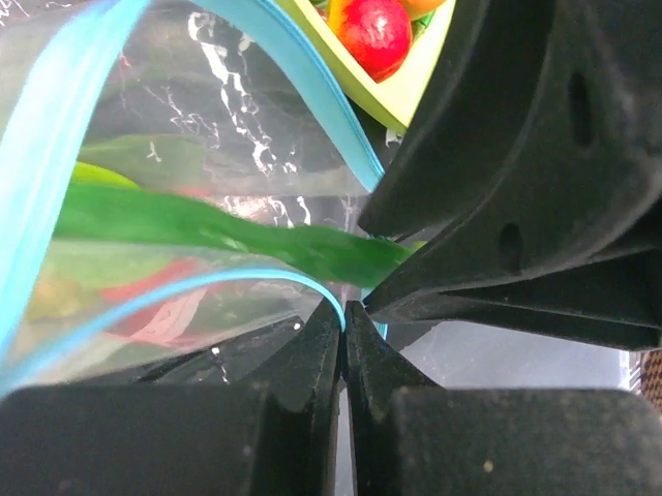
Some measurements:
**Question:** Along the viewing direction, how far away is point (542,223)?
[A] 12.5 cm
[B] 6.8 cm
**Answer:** B

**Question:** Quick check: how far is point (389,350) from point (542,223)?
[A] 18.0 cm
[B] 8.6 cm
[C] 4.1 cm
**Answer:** C

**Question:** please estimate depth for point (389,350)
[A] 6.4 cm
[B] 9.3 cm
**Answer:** B

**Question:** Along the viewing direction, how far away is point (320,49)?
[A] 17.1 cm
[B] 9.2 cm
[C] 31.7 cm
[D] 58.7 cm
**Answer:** C

